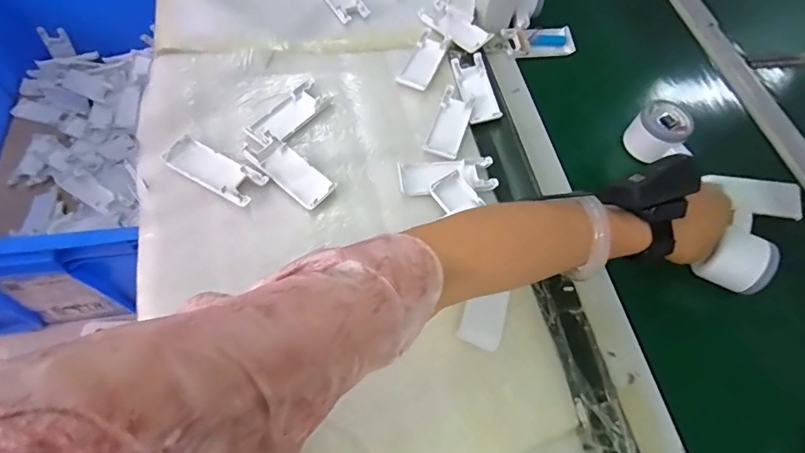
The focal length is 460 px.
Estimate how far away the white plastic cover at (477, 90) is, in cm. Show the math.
Edge pixels: (457, 54), (481, 123)
Actual size ≈ 9.0 cm
Apparent size = sqrt((481 - 457)^2 + (123 - 54)^2) = 73 px
Distance from the camera = focal length * actual size / apparent size = 460 * 9.0 / 73 = 56.7 cm
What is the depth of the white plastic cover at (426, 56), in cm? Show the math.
Edge pixels: (438, 33), (408, 86)
Actual size ≈ 7.7 cm
Apparent size = sqrt((438 - 408)^2 + (86 - 33)^2) = 61 px
Distance from the camera = focal length * actual size / apparent size = 460 * 7.7 / 61 = 58.1 cm
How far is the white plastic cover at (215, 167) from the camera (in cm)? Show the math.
Edge pixels: (163, 153), (250, 200)
Actual size ≈ 10.1 cm
Apparent size = sqrt((250 - 163)^2 + (200 - 153)^2) = 99 px
Distance from the camera = focal length * actual size / apparent size = 460 * 10.1 / 99 = 46.9 cm
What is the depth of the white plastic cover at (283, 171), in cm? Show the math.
Edge pixels: (244, 142), (319, 204)
Actual size ≈ 10.2 cm
Apparent size = sqrt((319 - 244)^2 + (204 - 142)^2) = 97 px
Distance from the camera = focal length * actual size / apparent size = 460 * 10.2 / 97 = 48.4 cm
